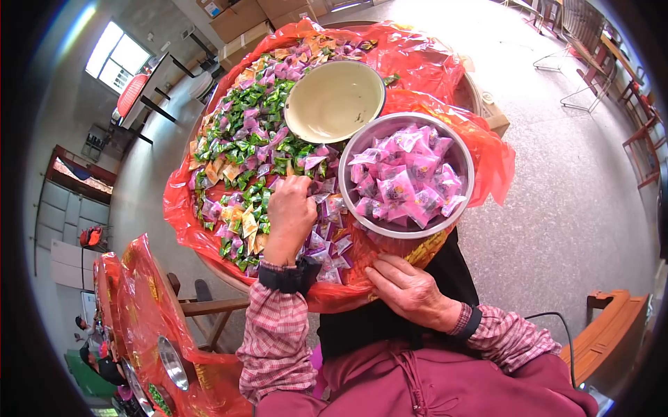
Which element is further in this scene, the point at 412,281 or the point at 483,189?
the point at 483,189

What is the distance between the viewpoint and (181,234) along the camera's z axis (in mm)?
428

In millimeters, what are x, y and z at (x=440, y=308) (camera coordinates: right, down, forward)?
(137, 148, 279)

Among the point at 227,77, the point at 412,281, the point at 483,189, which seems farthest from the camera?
the point at 227,77

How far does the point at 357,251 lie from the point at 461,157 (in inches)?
9.36

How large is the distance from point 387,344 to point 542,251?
3.299 ft

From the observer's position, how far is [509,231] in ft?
2.70

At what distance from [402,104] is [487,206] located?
0.74m

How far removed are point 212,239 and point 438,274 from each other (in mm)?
521

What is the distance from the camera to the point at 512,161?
0.32m

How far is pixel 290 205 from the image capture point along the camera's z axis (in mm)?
294

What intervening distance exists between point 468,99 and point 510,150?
0.514 ft

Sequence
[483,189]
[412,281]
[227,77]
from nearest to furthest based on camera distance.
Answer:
[412,281] → [483,189] → [227,77]

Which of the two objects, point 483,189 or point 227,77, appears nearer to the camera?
point 483,189

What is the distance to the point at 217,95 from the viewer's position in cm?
59.0

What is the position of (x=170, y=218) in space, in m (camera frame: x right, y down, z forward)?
(-0.498, 0.021, 0.437)

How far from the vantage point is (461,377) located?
0.19 m

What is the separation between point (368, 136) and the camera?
0.37 meters

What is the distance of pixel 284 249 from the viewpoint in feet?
0.88

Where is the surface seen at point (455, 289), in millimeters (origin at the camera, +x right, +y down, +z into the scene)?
(211, 158, 370)

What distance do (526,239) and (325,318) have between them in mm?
987

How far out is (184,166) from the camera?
20.31 inches
